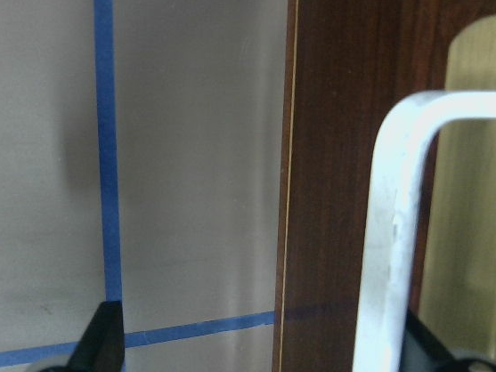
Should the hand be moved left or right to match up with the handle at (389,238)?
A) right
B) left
A
